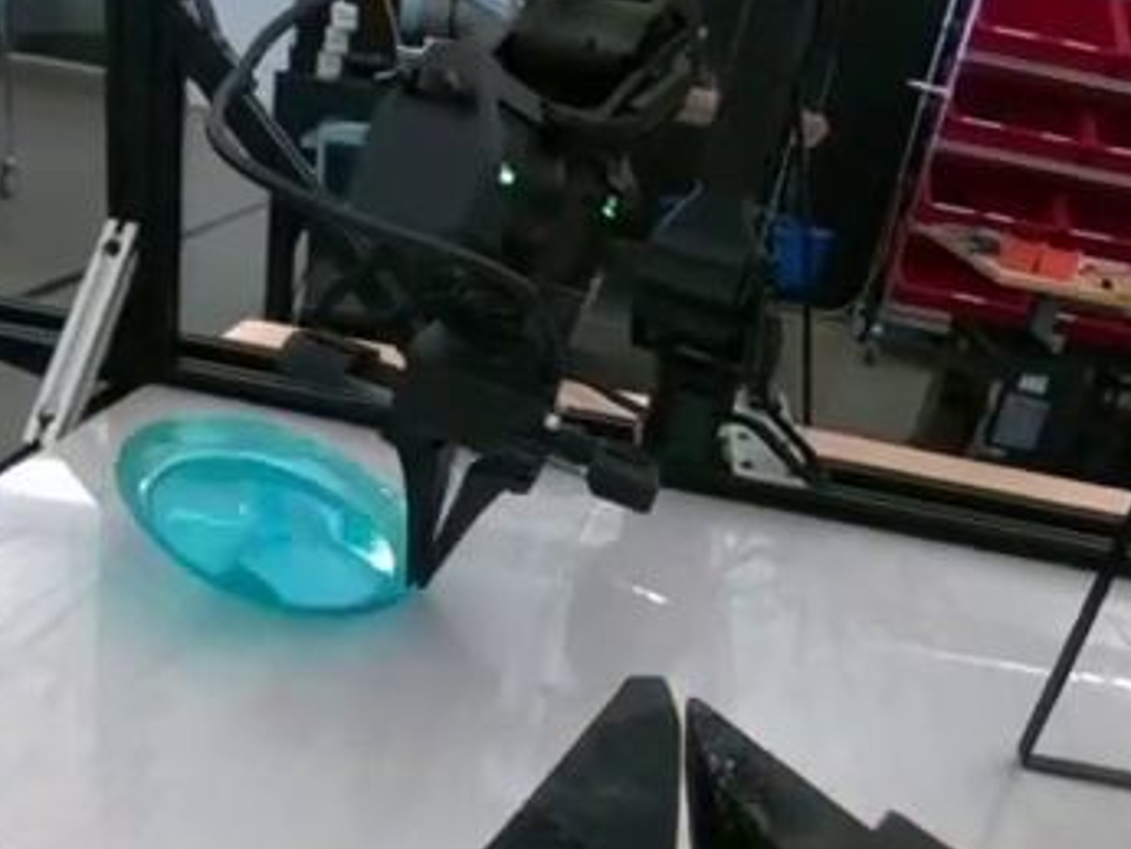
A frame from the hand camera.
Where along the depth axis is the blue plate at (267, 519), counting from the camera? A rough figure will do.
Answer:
50 cm
